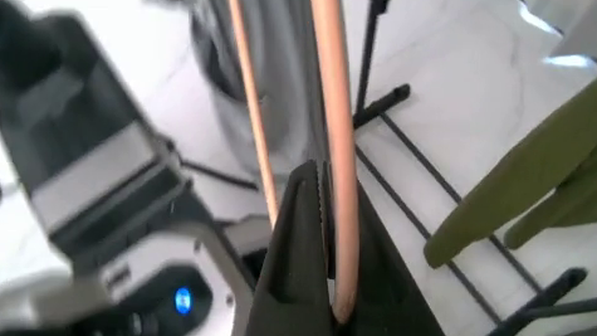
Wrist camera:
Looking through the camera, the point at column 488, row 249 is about 113.7 centimeters away.
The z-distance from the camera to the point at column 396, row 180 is 124.2 centimeters.
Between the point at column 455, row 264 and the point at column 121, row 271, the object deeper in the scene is the point at column 455, row 264.
